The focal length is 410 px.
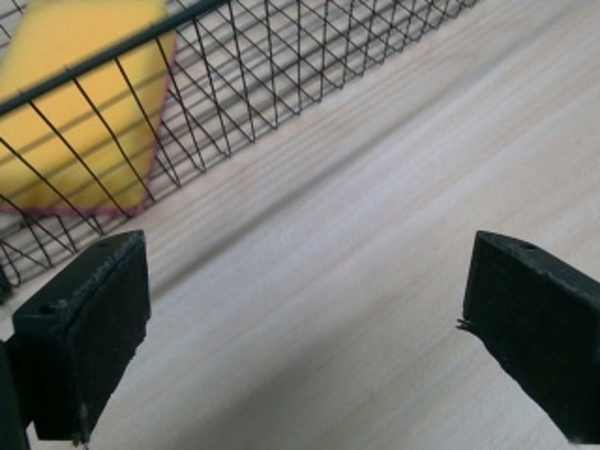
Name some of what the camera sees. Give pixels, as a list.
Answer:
- sponge (75, 104)

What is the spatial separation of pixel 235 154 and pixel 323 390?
0.11 metres

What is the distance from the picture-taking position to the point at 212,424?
14.4 centimetres

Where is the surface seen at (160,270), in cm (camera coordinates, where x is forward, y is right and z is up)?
(16.8, -5.9, -1.9)

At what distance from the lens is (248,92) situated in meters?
0.20

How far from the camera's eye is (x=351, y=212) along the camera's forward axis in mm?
177

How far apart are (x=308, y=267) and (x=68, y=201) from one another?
0.10 m

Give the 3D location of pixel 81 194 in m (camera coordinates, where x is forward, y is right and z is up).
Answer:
(0.158, -0.088, 0.013)

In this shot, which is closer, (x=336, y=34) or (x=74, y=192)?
(x=74, y=192)

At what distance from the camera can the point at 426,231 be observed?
173mm

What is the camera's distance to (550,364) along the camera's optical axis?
7.5cm

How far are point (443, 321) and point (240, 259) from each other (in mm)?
83

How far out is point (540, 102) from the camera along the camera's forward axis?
0.658 feet

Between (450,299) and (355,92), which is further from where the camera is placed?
(355,92)

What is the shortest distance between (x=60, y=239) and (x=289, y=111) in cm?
12.2

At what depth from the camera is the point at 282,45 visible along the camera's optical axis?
0.22 meters

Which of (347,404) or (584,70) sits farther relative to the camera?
(584,70)

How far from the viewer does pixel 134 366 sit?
15.1cm
